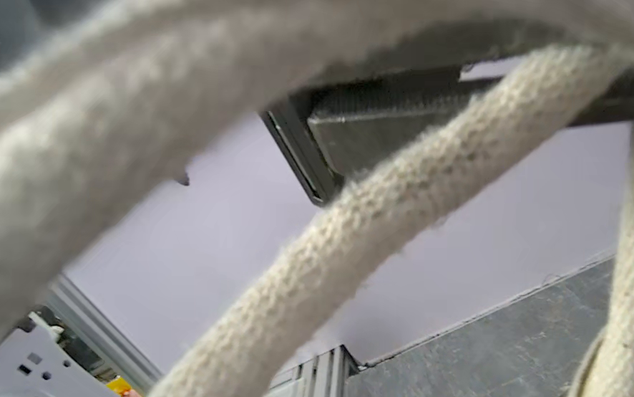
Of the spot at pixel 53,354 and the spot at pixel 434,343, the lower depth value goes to the spot at pixel 53,354.
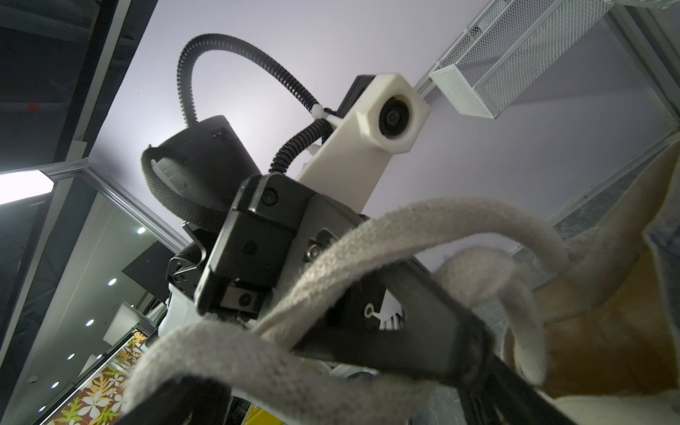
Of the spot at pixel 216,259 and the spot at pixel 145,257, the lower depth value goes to the spot at pixel 216,259.
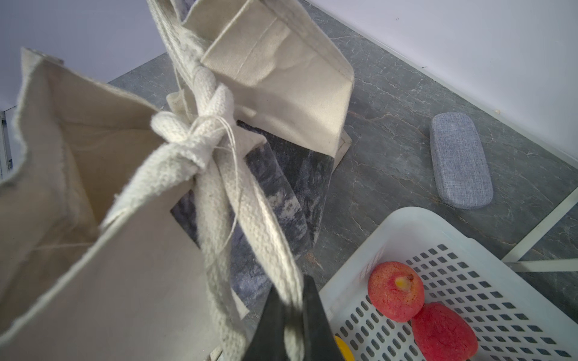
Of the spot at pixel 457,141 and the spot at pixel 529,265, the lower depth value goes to the spot at pixel 529,265.
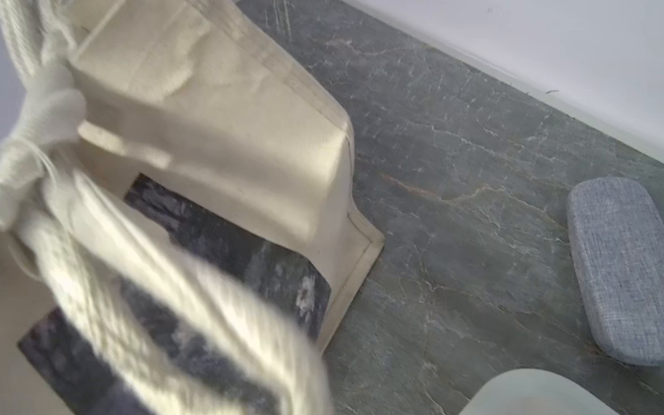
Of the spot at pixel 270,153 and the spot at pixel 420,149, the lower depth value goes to the spot at pixel 270,153.
